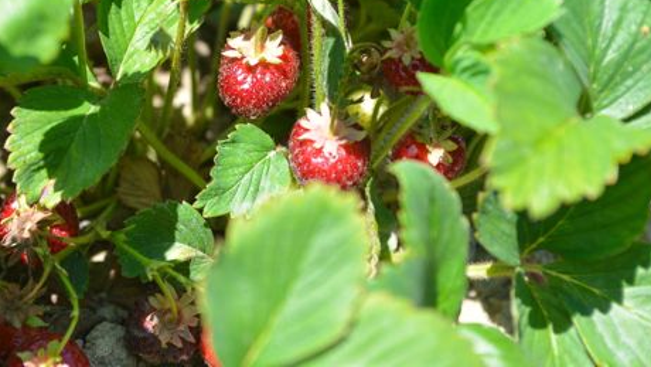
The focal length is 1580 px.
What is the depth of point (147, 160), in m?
0.608
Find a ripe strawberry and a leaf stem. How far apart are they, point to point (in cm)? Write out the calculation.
Ripe strawberry: pixel (256, 72), depth ≈ 54.7 cm
Leaf stem: pixel (177, 41), depth ≈ 56.1 cm
Difference across the image ≈ 3.0 cm
Depth difference = 56.1 - 54.7 = 1.4 cm
Straight-line distance = √(difference across the image² + depth difference²) = √(3.0² + 1.4²) = 3.3 cm
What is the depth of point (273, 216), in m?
0.425
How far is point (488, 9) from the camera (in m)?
0.474
